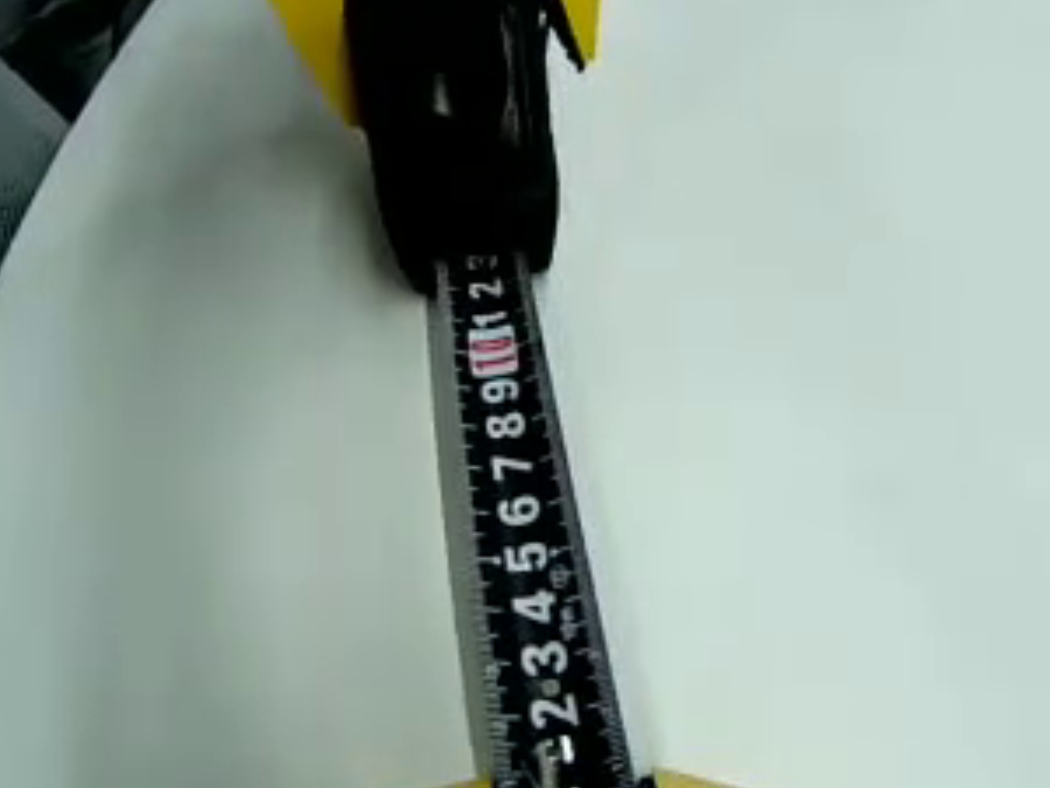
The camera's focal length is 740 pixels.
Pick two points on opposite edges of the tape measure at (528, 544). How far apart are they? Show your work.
True size ≈ 2.5 cm
Opposite edges: (455, 560), (579, 534)
Apparent size = √((579 - 455)² + (560 - 534)²) = 127 px
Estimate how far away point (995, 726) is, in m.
0.13
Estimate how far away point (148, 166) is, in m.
0.23
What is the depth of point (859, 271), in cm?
19.2
